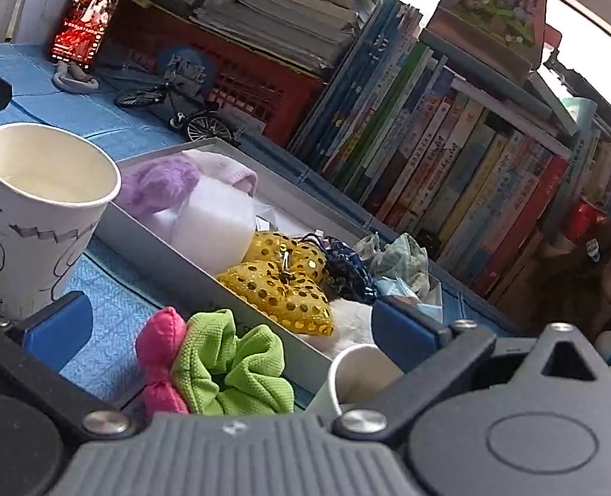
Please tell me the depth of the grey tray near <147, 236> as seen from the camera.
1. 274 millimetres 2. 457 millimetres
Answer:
1
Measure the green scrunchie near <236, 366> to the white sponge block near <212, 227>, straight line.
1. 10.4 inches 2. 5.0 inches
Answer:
2
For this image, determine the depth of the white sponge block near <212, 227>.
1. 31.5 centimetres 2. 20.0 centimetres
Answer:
1
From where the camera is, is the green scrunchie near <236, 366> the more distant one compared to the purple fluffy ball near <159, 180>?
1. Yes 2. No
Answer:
2
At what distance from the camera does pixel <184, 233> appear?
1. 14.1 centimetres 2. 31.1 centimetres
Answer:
2
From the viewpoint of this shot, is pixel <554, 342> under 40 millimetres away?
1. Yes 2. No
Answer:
2
